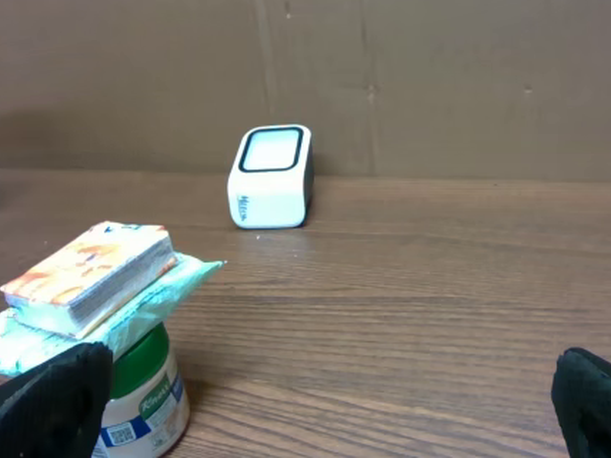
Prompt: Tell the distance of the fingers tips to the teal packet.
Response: 21.5 centimeters.

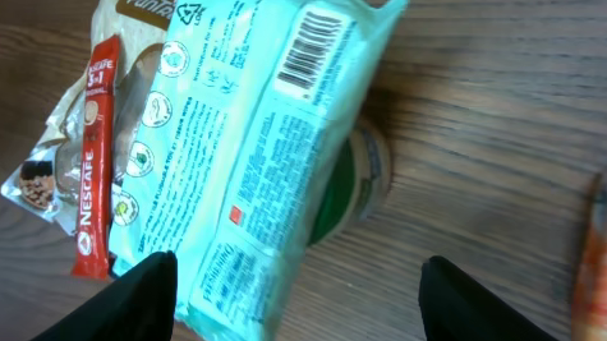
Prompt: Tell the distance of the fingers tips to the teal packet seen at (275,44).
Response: 7.1 centimeters.

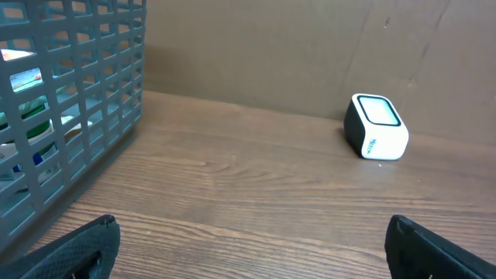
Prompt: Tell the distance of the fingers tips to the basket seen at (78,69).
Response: 23.8 centimeters.

